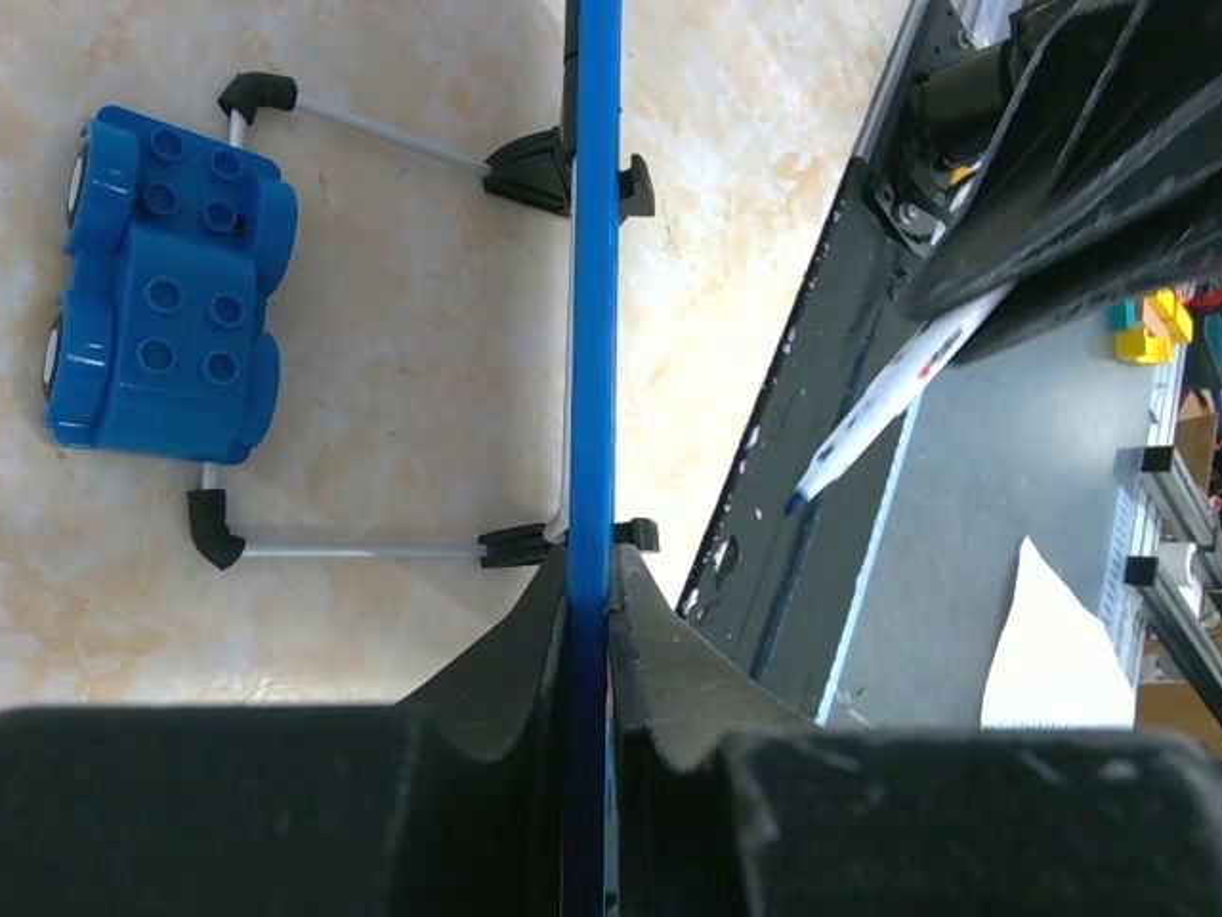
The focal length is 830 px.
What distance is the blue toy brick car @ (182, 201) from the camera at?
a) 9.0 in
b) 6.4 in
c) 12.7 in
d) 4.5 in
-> a)
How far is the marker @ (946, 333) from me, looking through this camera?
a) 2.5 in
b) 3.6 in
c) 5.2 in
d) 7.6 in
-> d)
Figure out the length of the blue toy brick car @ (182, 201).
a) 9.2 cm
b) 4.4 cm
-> a)
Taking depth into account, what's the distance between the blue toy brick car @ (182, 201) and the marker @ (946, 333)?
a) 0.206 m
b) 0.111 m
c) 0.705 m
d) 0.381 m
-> a)
